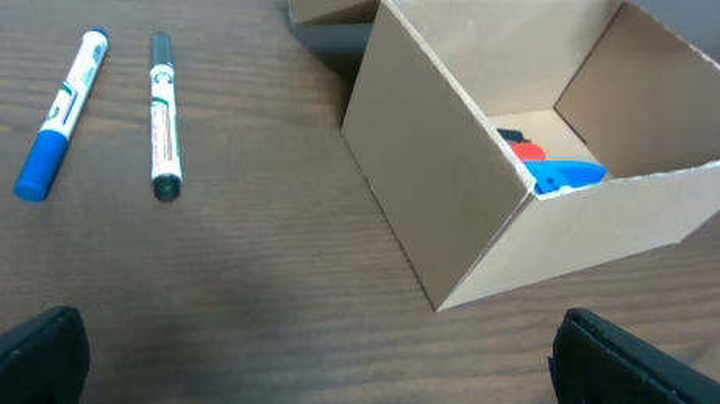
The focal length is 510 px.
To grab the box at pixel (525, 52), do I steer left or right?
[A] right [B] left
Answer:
A
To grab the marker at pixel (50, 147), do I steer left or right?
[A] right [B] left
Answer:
B
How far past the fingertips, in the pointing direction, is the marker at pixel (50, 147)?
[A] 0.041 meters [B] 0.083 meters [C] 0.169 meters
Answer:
C
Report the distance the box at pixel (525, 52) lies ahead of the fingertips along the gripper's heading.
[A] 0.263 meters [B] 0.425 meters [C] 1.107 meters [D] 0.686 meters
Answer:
A
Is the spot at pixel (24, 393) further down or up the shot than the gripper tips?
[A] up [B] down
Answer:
B
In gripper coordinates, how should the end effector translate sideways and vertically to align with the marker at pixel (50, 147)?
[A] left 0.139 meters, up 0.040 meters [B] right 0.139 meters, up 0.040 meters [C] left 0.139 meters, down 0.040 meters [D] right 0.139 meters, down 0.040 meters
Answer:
C
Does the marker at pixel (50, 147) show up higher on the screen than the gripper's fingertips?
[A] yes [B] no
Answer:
A
